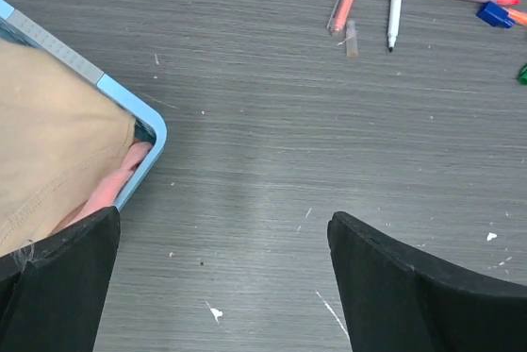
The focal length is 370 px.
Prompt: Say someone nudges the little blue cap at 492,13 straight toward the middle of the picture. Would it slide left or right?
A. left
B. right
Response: A

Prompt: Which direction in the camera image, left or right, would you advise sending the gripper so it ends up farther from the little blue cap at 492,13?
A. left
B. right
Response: A

